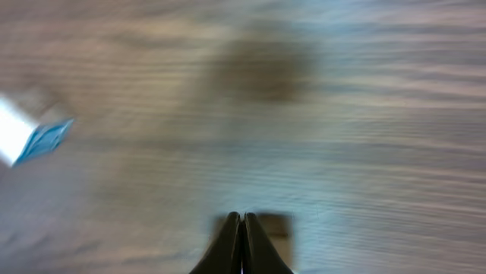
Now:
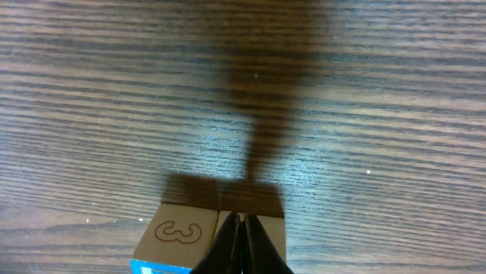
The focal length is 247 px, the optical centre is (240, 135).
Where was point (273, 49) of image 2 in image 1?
[281, 142]
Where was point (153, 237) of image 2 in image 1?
hidden
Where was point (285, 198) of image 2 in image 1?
[294, 231]
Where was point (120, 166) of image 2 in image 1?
[187, 210]
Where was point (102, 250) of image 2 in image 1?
out of view
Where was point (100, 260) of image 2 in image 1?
out of view
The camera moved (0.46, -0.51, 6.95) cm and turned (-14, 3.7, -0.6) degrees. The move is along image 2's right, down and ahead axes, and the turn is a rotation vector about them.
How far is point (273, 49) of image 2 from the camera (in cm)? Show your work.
Same point in image 1: (281, 142)
Lens distortion: small
With the camera's turn undone = (281, 142) rotated by (14, -3.7, 0.6) degrees = (266, 81)
Shift in y = 81 - 49 = 32 px
Pixels from centre = 81 - 135 = -54 px
Depth = (focal length * move down - pixels from centre * move ahead) / shift = (247 * (-0.51) - (-54) * 6.95) / 32 = (-125.97 - (-375.3)) / 32 = 249.33 / 32 = 7.8 cm
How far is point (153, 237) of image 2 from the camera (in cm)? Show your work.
Same point in image 1: hidden, so can't triangulate
Depth by eye ~ 10.3 cm
